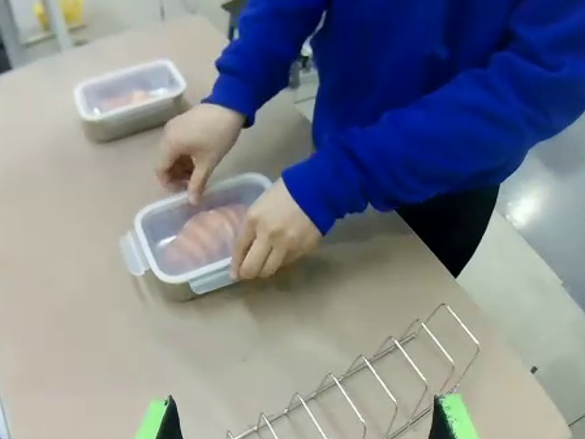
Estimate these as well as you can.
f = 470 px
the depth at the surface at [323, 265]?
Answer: about 62cm
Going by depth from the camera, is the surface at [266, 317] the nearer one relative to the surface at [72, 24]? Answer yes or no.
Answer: yes
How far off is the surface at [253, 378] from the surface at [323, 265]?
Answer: about 18cm
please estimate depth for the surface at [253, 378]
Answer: about 51cm
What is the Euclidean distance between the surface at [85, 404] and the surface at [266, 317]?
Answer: about 24cm
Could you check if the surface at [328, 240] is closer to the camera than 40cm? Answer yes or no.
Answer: no
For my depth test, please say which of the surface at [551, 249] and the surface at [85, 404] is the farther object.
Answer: the surface at [551, 249]
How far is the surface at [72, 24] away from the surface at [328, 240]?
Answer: about 331cm
